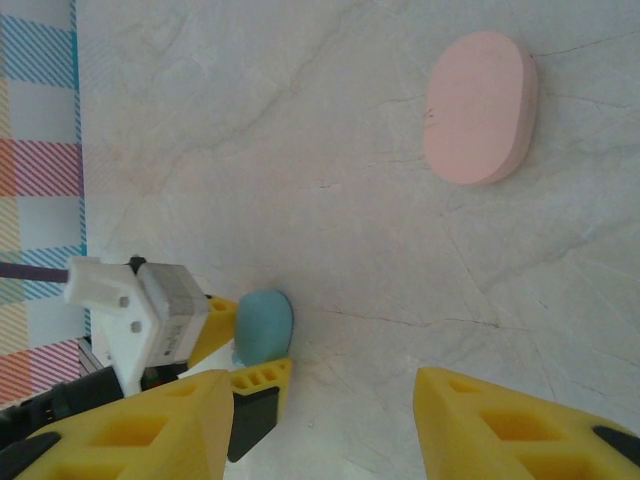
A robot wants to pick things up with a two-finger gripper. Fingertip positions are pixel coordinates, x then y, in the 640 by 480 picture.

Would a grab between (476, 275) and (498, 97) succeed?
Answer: No

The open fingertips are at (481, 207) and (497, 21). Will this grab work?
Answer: Yes

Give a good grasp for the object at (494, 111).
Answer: [[435, 186], [552, 28]]

